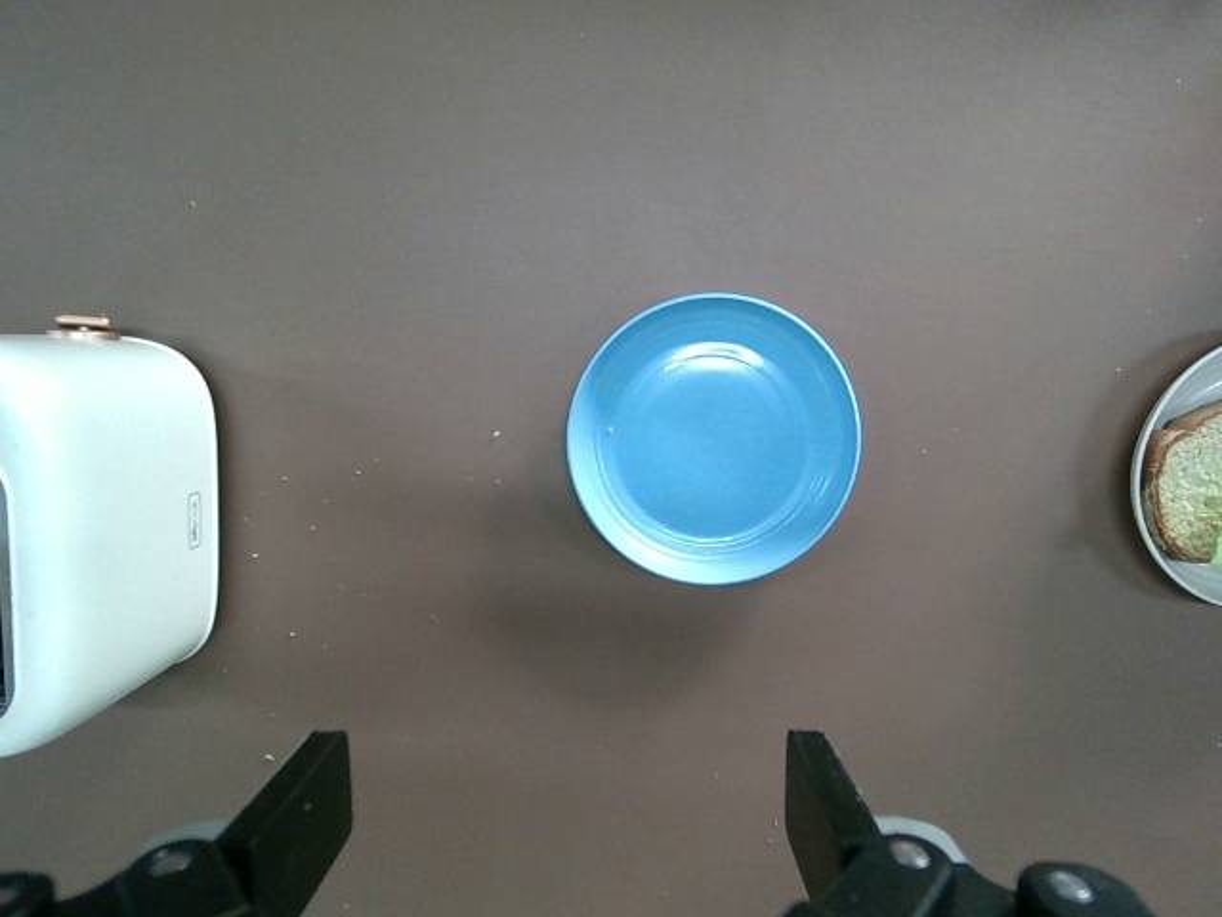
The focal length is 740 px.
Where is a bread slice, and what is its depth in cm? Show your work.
Position in the image: (1186, 449)
Edge pixels: (1182, 417), (1182, 560)
Apparent span = 560 − 417 = 143 px
True span ≈ 10.0 cm
Distance = focal length × true span ÷ apparent span = 740 × 10.0 ÷ 143 = 51.7 cm
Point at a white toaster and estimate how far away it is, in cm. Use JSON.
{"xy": [107, 419], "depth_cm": 40.6}
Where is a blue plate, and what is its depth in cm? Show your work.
Position in the image: (715, 421)
Edge pixels: (568, 439), (860, 439)
Apparent span = 860 − 568 = 292 px
True span ≈ 19.7 cm
Distance = focal length × true span ÷ apparent span = 740 × 19.7 ÷ 292 = 49.9 cm
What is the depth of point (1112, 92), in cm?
48.9
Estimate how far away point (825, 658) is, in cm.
54.7
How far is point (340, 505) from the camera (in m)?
0.531
